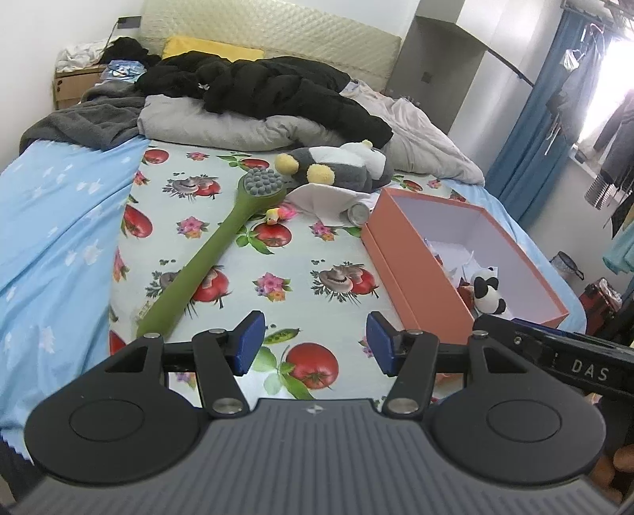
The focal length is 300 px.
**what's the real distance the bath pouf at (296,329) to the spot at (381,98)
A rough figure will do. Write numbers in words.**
not found

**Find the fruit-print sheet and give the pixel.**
(277,277)

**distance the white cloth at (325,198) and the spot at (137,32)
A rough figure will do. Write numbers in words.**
one hundred ninety-two centimetres

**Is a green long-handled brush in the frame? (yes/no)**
yes

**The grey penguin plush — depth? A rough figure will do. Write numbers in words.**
fifty-eight centimetres

